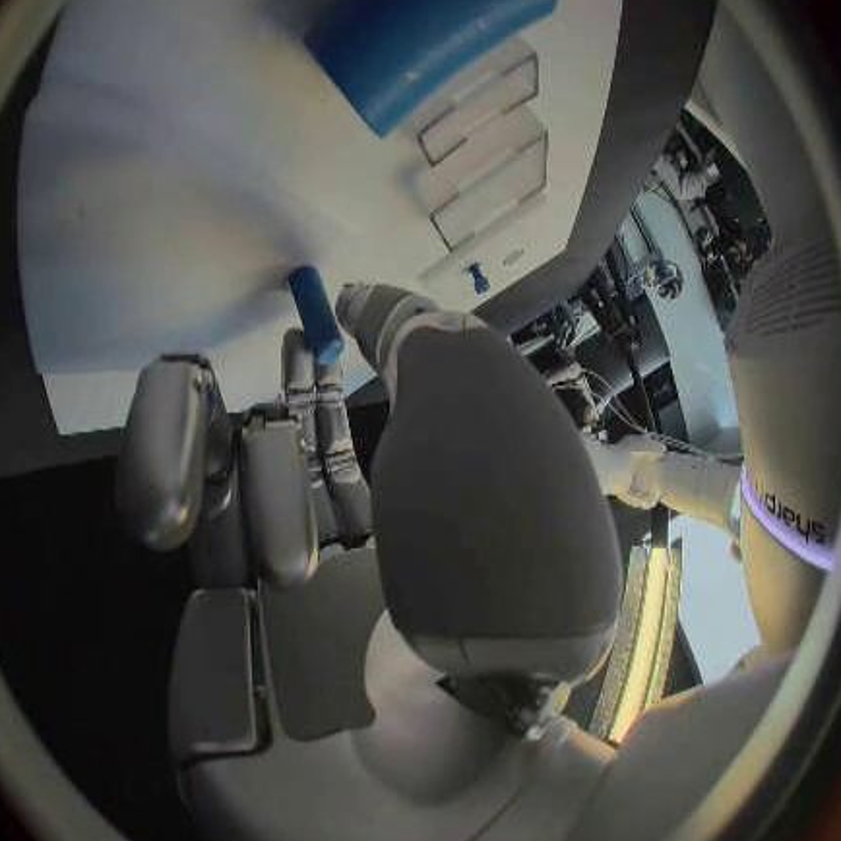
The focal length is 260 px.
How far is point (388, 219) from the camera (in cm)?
13.2
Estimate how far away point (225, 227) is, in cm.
8.8
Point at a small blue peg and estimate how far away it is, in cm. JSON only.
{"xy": [312, 312], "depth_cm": 12.1}
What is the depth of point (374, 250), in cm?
15.1
